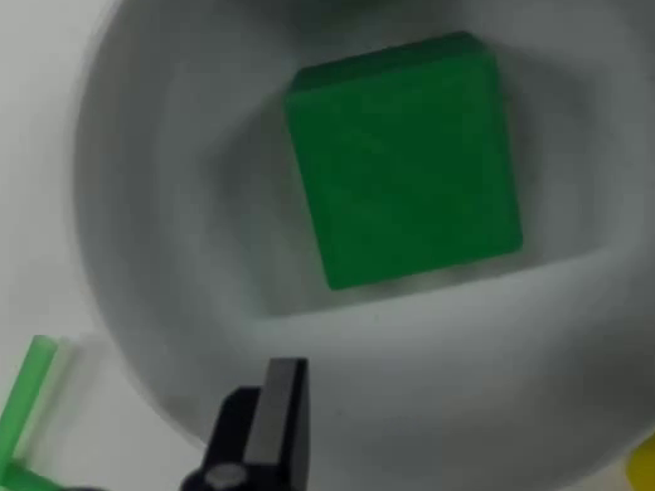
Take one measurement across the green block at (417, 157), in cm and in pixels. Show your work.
Physical size ≈ 5.0 cm
Opposite edges: (303, 184), (506, 138)
Size in pixels = √((506 - 303)² + (184 - 138)²) = 208 px
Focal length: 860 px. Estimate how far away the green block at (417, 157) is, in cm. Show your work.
Depth = focal length · physical size / size in pixels = 860 · 5.0 / 208 = 20.7 cm
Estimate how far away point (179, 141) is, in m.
0.234
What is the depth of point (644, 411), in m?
0.225
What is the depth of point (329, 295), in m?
0.275
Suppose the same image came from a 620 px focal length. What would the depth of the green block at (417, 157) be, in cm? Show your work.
Depth = focal length · physical size / size in pixels = 620 · 5.0 / 208 = 14.9 cm
